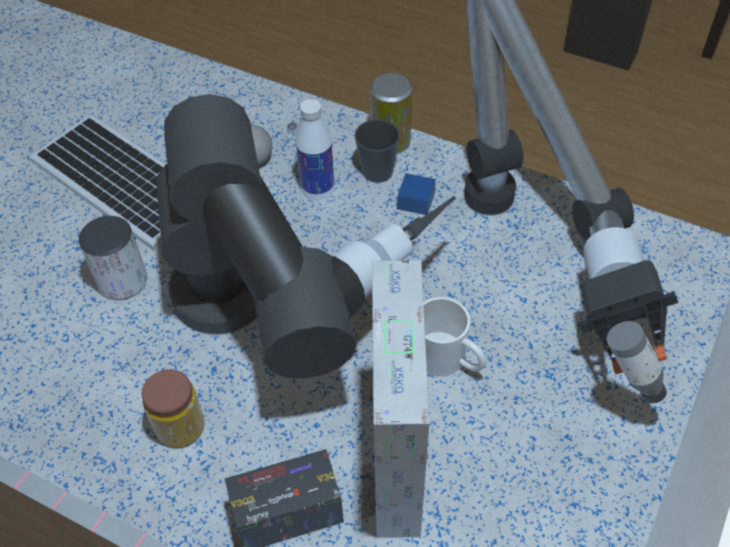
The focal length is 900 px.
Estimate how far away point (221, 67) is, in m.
1.636
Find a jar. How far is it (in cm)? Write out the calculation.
Position in the image: (172, 407)
Edges: (149, 418), (197, 397)
Apparent span = √((197 - 149)² + (418 - 397)²) = 52 px
True span ≈ 6.4 cm
Distance from the camera = focal length × true span / apparent span = 900 × 6.4 / 52 = 110.8 cm
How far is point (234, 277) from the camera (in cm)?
125.1
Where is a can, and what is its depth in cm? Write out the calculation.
Position in the image: (113, 256)
Edges: (98, 218), (129, 296)
Apparent span = √((129 - 98)² + (296 - 218)²) = 84 px
True span ≈ 12.3 cm
Distance from the camera = focal length × true span / apparent span = 900 × 12.3 / 84 = 131.8 cm
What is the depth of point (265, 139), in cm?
144.5
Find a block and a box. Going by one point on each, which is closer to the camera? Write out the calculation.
Block: pixel (416, 193), depth ≈ 139.7 cm
Box: pixel (399, 397), depth ≈ 88.4 cm
Depths: 88.4 < 139.7
Closer: box
